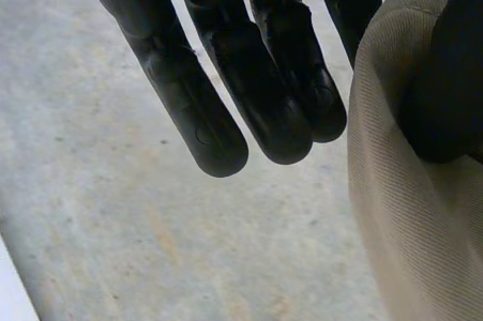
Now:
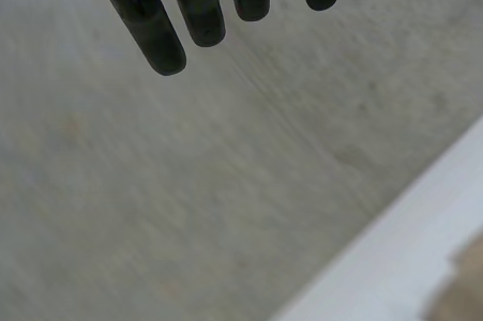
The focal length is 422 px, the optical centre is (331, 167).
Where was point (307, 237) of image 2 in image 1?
out of view
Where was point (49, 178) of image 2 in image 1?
out of view
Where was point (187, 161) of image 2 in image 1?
out of view
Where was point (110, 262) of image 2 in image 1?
out of view
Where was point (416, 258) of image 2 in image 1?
out of view
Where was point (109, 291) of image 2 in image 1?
out of view
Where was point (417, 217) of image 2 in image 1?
out of view
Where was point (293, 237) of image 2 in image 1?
out of view
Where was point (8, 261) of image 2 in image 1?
out of view
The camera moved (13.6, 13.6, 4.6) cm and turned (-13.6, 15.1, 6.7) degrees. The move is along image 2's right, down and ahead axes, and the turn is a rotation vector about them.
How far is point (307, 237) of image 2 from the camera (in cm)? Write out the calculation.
Same point in image 1: out of view, so can't triangulate
Depth ≈ 66.1 cm
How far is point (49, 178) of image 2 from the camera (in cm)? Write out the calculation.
Same point in image 1: out of view, so can't triangulate
Depth ≈ 58.5 cm
